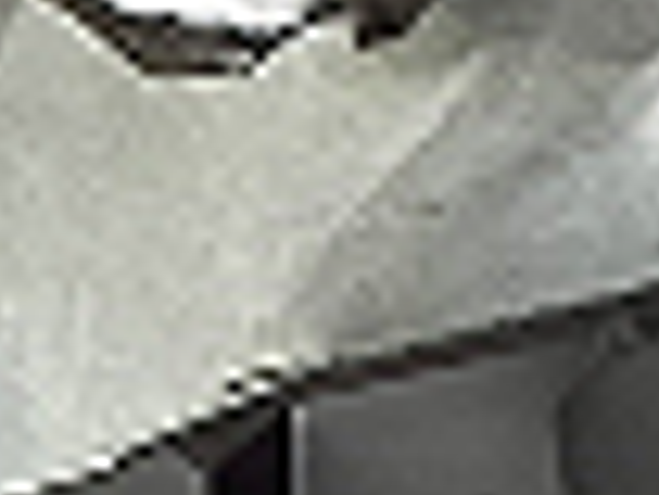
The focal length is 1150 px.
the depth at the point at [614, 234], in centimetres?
Around 64.4 centimetres.
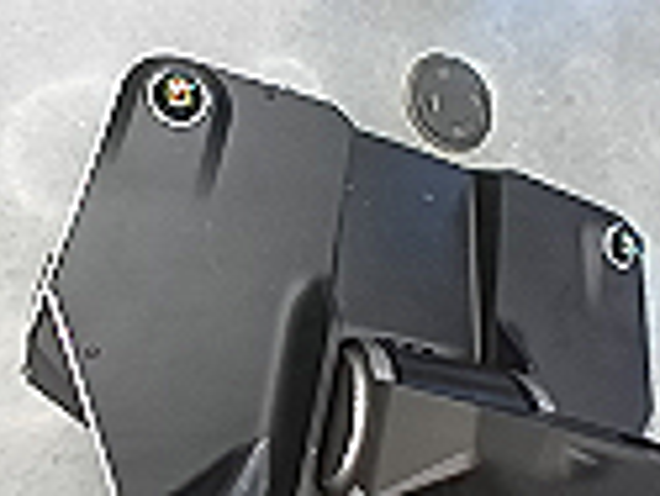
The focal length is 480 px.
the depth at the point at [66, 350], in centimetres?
Around 36.0 centimetres.
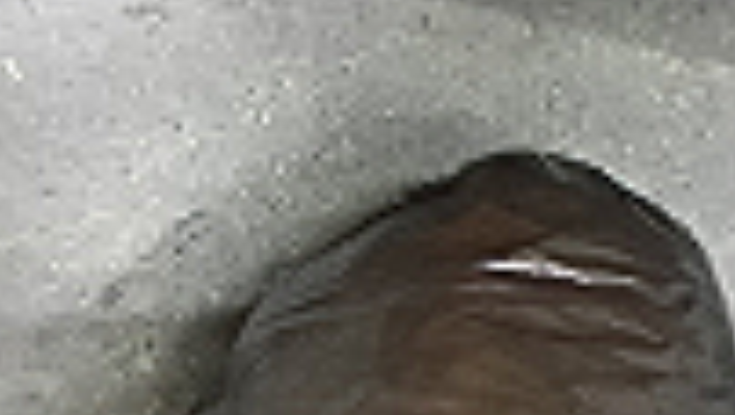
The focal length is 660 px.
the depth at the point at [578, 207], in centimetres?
Around 31.9 centimetres.
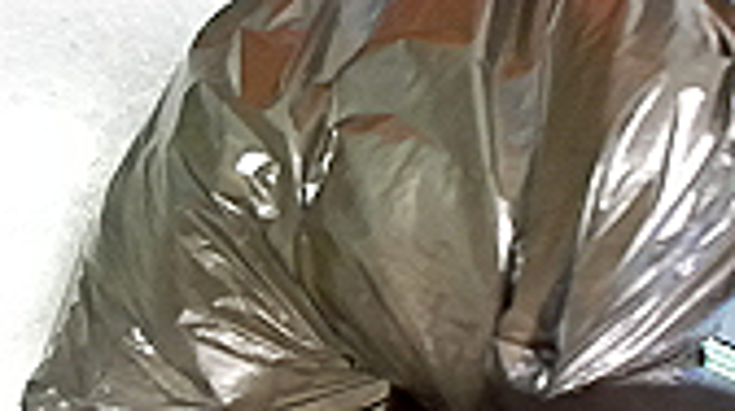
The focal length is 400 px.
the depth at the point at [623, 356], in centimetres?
Around 12.3 centimetres.
